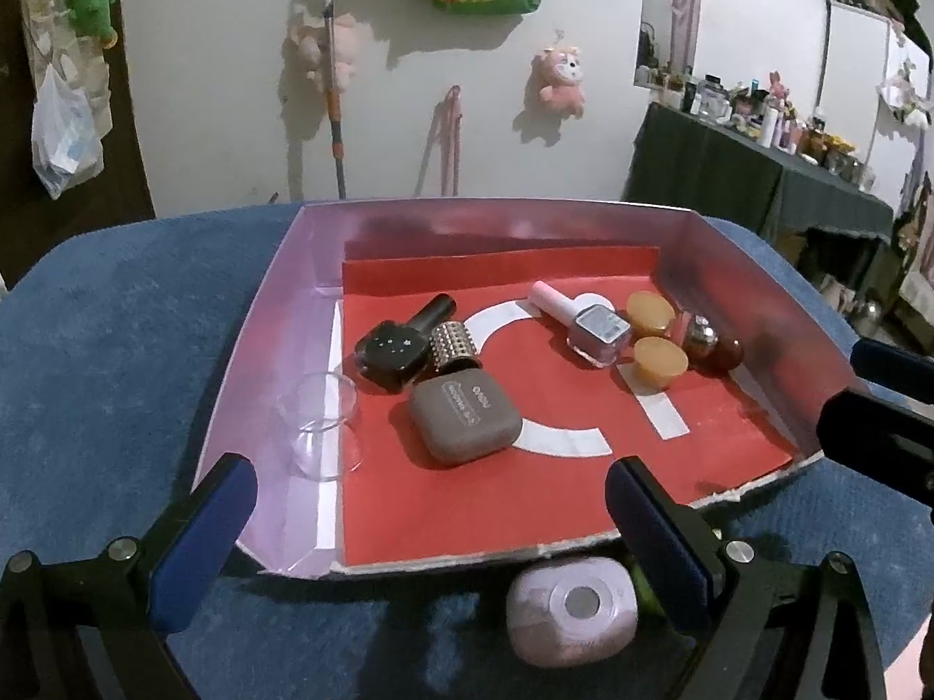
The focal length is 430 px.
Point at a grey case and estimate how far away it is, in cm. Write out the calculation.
Location: (464, 415)
Edge pixels: (419, 431), (508, 399)
Size in pixels = sqrt((508 - 419)^2 + (431 - 399)^2) = 95 px
True size: about 4.7 cm
Depth = focal length * true size / size in pixels = 430 * 4.7 / 95 = 21.3 cm
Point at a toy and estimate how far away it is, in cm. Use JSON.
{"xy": [560, 68], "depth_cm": 111.4}
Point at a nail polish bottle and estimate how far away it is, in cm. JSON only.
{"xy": [598, 331], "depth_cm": 25.0}
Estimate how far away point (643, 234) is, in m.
0.31
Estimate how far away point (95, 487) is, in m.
0.17
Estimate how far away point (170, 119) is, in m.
1.07
